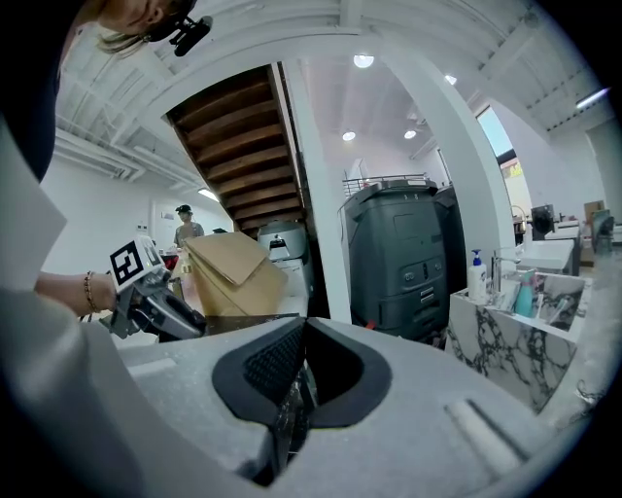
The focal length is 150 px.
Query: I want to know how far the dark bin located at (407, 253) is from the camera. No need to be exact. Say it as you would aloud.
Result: sixty-six centimetres
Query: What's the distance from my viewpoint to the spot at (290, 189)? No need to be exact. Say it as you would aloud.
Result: two hundred centimetres
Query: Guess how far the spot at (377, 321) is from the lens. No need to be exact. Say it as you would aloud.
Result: sixty-nine centimetres
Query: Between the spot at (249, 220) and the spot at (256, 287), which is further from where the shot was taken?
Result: the spot at (249, 220)
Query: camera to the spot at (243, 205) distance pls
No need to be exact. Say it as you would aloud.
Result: two hundred fifteen centimetres
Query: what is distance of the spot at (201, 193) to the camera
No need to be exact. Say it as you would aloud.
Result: two hundred forty-nine centimetres
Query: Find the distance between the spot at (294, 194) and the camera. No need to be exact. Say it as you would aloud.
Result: two hundred eight centimetres
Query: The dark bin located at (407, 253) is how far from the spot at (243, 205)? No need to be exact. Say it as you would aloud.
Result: two hundred twenty-five centimetres
